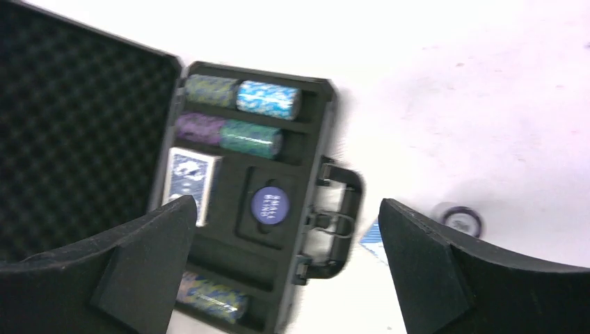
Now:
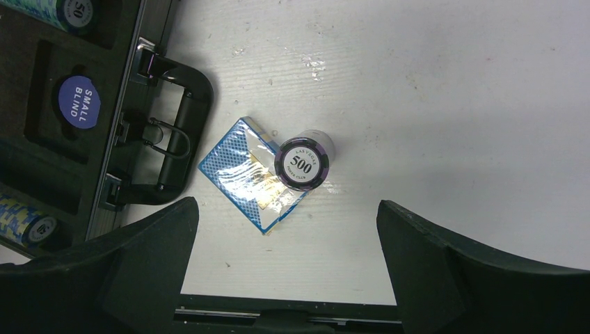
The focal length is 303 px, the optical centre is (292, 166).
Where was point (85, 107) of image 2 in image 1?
[273, 208]
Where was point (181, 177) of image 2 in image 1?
[344, 253]
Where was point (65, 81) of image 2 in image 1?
[257, 192]
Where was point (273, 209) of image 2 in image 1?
hidden
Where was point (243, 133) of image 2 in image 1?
hidden
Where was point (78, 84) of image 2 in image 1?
[268, 192]
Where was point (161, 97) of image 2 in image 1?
[320, 194]
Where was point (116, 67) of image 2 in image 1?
[304, 177]
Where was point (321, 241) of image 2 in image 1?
hidden
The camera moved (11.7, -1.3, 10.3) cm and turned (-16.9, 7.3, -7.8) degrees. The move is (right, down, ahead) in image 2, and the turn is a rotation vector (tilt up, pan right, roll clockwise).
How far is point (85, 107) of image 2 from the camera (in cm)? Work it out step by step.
In image 1: (273, 208)
Lens distortion: small
With the camera's turn undone = (273, 208) rotated by (16.9, -7.3, 7.8) degrees = (234, 112)
Parallax in x = 234 - 85 = 149 px
Pixels from centre = 234 - 292 = -58 px
Depth = (focal length * move right - pixels from centre * move ahead) / parallax = (303 * 11.7 - (-58) * 10.3) / 149 = (3545.1 - (-597.4)) / 149 = 4142.5 / 149 = 27.8 cm
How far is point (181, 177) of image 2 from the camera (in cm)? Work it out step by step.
In image 1: (344, 253)
Lens distortion: small
With the camera's turn undone = (344, 253) rotated by (16.9, -7.3, 7.8) degrees = (298, 164)
Parallax in x = 298 - 181 = 117 px
Pixels from centre = 298 - 292 = 6 px
Depth = (focal length * move right - pixels from centre * move ahead) / parallax = (303 * 11.7 - 6 * 10.3) / 117 = (3545.1 - 61.8) / 117 = 3483.3 / 117 = 29.8 cm
